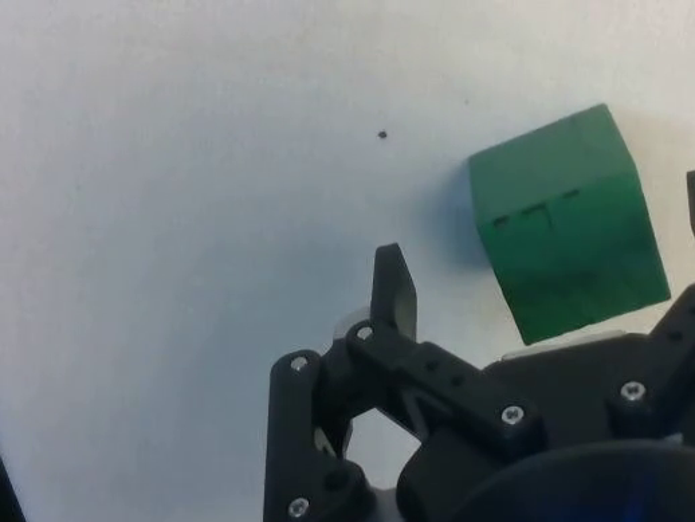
Looking at the picture, what's the actual width of the green block?
(a) 0.046 metres
(b) 0.098 metres
a
Let me know the depth of the green block.
(a) 0.106 metres
(b) 0.022 metres
(c) 0.048 metres
(d) 0.232 metres
d
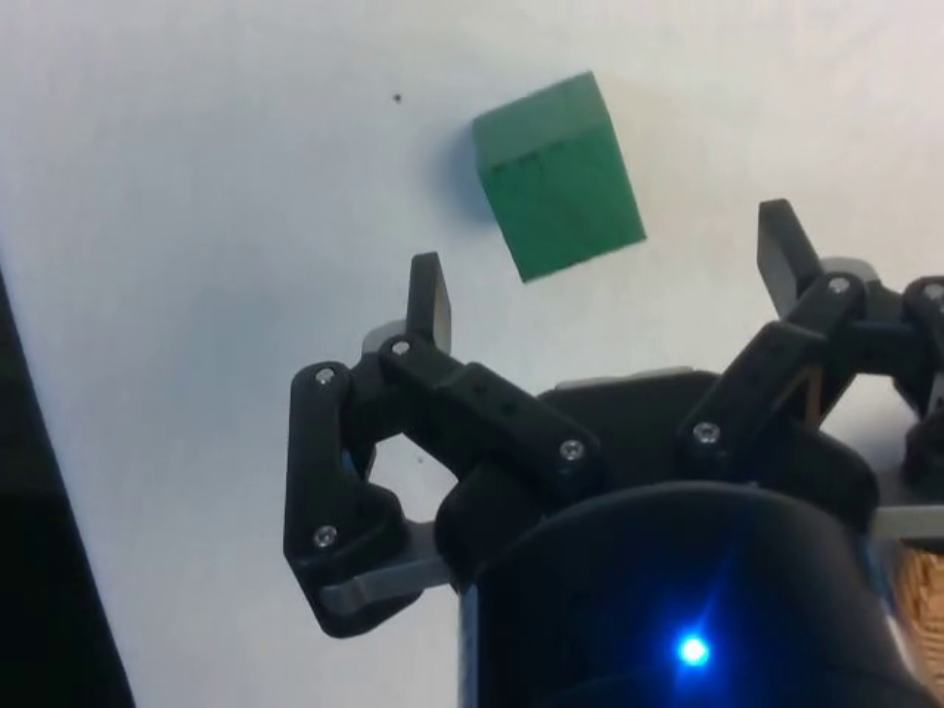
Let me know the depth of the green block.
(a) 0.301 metres
(b) 0.435 metres
a
